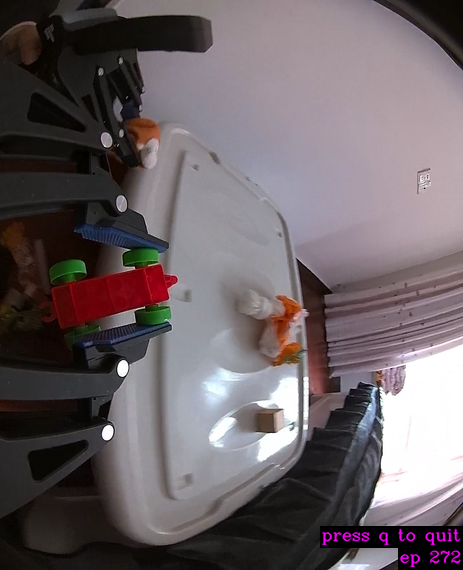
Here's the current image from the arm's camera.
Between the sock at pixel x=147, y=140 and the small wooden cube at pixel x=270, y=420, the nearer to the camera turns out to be the sock.
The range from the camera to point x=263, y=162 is 68.6 centimetres.
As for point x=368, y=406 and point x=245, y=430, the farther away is point x=368, y=406.
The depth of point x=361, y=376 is 162.3 centimetres.
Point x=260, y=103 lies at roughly 45.2 centimetres from the camera.
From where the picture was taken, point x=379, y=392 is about 99.4 centimetres away.
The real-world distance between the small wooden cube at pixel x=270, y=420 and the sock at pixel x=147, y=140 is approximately 38.8 centimetres.
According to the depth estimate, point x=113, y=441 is 13.8 centimetres from the camera.
